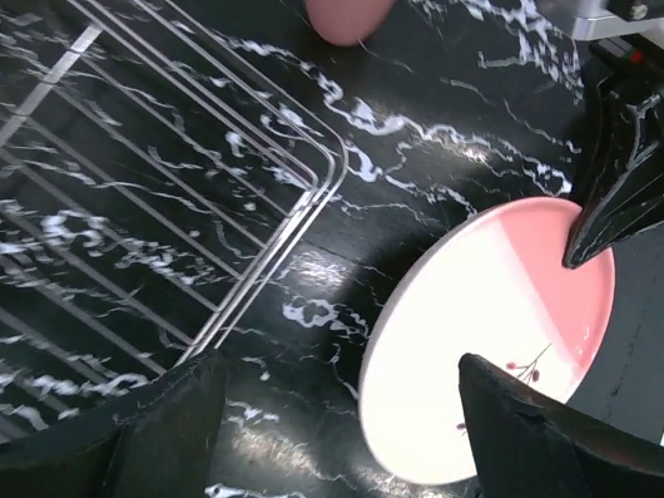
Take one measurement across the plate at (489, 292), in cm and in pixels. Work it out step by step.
Actual span ~ 17.3 cm
Opposite edges: (364, 431), (567, 270)
Apparent span = sqrt((567 - 364)**2 + (431 - 270)**2) = 259 px
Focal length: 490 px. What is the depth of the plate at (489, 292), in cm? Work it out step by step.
Distance = focal length * actual span / apparent span = 490 * 17.3 / 259 = 32.7 cm
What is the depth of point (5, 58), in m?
0.364
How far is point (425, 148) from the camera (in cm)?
41.7
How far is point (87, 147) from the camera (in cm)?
37.3
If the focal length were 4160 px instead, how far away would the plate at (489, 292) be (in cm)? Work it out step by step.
Distance = focal length * actual span / apparent span = 4160 * 17.3 / 259 = 277.9 cm
